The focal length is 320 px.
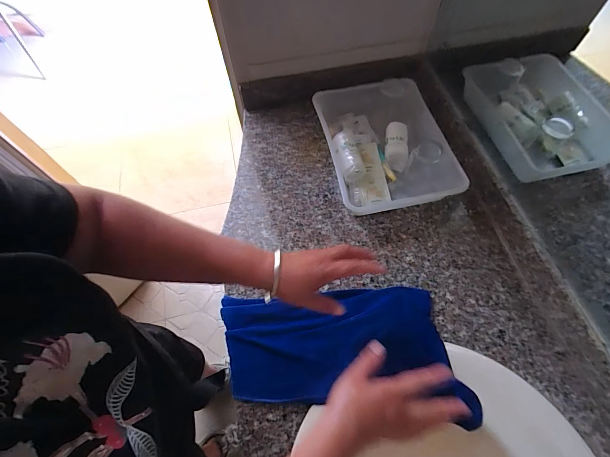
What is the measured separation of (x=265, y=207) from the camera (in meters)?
0.633

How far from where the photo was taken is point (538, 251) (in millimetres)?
514

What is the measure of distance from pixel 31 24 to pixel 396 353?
2444mm

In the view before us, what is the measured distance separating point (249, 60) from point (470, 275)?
625 mm

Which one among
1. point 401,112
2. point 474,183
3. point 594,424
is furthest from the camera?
point 401,112

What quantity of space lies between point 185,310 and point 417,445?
95.9 centimetres

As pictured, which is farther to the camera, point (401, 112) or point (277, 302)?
point (401, 112)

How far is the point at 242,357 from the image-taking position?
50.6 cm

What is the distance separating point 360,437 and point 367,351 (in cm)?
9.0

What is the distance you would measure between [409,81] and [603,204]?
444 millimetres

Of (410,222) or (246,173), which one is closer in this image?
(410,222)

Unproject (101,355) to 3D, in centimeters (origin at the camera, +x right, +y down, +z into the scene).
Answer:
(-16.1, 10.1, 25.1)

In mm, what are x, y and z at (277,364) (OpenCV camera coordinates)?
(-43, 215, 500)

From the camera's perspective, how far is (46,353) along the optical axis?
0.217 metres

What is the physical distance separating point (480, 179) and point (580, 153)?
0.816 feet

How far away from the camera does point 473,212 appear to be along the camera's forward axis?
24.11 inches

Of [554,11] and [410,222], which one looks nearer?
[410,222]

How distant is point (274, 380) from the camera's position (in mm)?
486

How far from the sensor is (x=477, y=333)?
0.513 meters

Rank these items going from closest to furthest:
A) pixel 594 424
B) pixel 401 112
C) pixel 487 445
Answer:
1. pixel 594 424
2. pixel 487 445
3. pixel 401 112

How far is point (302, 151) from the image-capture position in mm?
698

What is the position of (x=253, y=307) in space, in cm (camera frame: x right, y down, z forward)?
(-8.8, 13.5, 53.7)

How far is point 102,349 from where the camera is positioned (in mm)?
252
